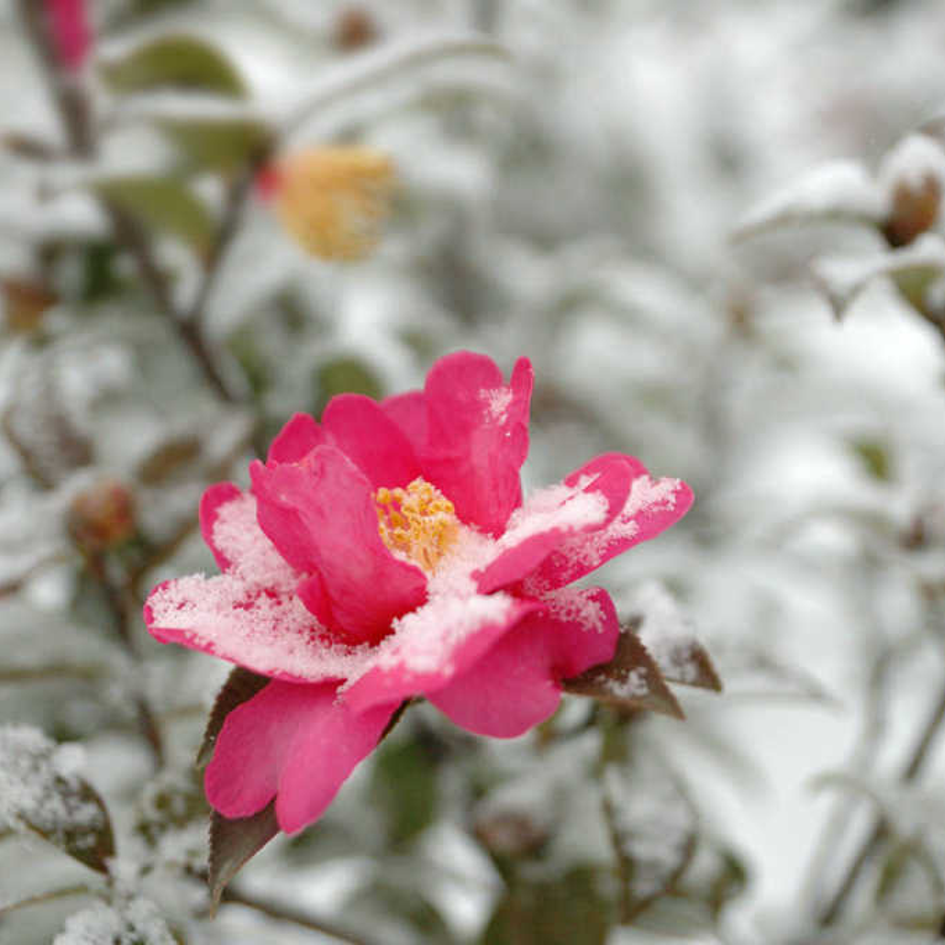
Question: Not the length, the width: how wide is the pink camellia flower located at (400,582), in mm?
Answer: 64mm

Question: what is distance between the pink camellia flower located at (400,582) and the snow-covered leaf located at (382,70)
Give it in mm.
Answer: 149mm

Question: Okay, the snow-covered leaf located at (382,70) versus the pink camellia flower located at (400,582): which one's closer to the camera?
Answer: the pink camellia flower

